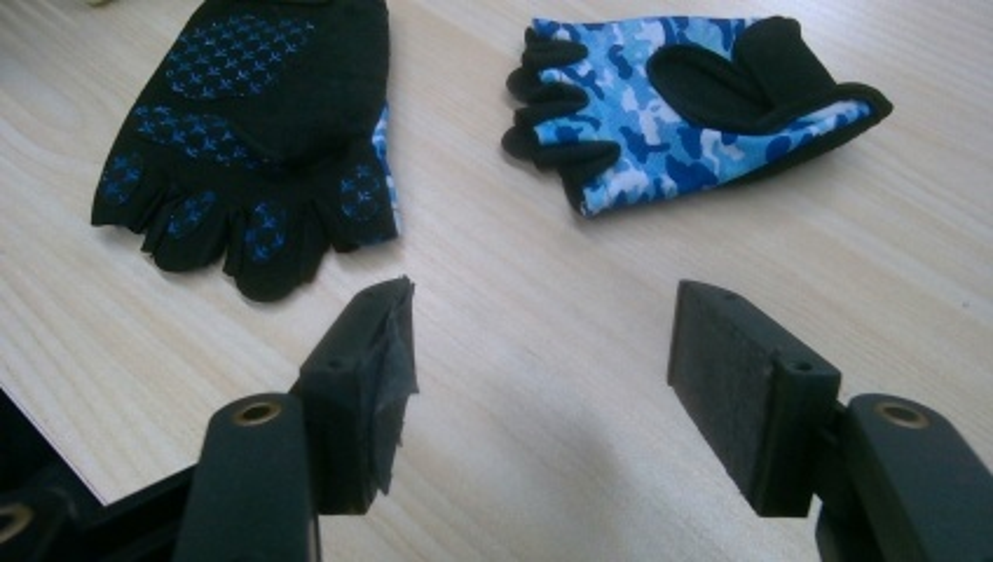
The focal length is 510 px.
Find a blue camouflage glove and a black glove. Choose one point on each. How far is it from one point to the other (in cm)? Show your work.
Blue camouflage glove: pixel (692, 106), depth ≈ 17.2 cm
Black glove: pixel (251, 129), depth ≈ 16.7 cm
Offset across the image ≈ 14.7 cm
Depth offset = 17.2 - 16.7 = 0.5 cm
Straight-line distance = √(offset across the image² + depth offset²) = √(14.7² + 0.5²) = 14.7 cm
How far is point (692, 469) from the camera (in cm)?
13.3
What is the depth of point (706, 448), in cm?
13.6
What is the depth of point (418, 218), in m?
0.165
